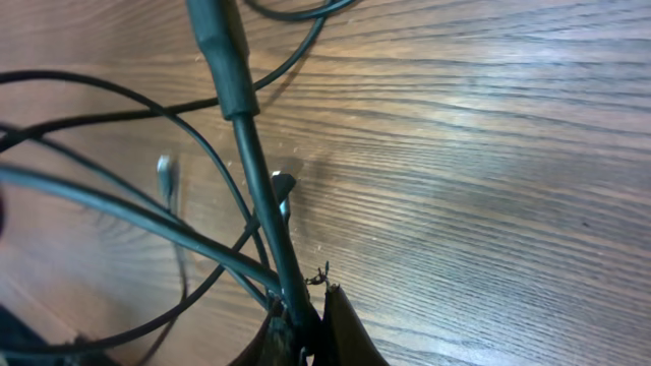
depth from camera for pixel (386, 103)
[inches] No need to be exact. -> 7 inches
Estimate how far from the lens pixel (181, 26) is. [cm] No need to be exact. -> 26 centimetres
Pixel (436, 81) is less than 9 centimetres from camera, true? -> nope
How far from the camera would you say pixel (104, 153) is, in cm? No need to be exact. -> 35 centimetres
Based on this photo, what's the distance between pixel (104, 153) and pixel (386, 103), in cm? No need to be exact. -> 32 centimetres
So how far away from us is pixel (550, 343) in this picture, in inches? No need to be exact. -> 7 inches
